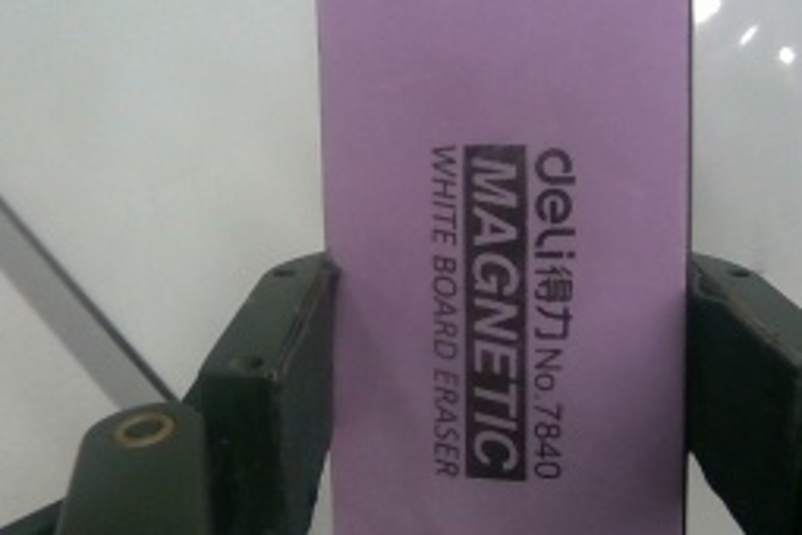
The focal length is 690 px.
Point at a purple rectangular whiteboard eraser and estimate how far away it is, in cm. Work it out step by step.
Pixel: (504, 4)
Edges: (341, 267), (684, 267)
Apparent size = 684 - 341 = 343 px
Actual size ≈ 4.3 cm
Depth = focal length * actual size / apparent size = 690 * 4.3 / 343 = 8.7 cm
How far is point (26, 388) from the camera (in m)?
0.210
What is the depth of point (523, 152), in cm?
8.3
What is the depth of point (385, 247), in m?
0.087
